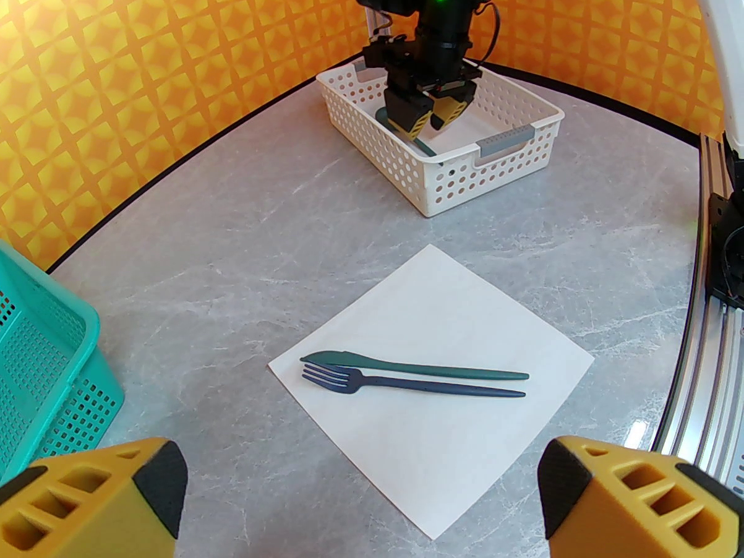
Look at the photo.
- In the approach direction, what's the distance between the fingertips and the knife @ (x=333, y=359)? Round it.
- I'd say 20 centimeters.
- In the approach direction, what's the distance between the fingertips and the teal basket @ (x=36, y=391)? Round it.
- I'd say 19 centimeters.
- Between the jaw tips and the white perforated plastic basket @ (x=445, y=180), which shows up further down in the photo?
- The jaw tips are further down in the photo.
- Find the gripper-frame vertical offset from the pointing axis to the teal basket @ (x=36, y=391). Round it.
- It's 21 centimeters down.
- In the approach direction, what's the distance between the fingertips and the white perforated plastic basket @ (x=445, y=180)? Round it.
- I'd say 33 centimeters.
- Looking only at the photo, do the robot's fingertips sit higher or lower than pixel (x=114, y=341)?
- The robot's fingertips are lower in the photo.
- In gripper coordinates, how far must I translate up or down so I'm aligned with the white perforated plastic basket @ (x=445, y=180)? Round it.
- It's 4 centimeters down.
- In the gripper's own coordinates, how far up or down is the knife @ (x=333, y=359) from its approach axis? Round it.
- It's 15 centimeters down in the gripper's frame.
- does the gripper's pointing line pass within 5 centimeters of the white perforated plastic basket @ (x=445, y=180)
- no
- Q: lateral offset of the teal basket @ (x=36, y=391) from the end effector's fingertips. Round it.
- 35 centimeters left, roughly.
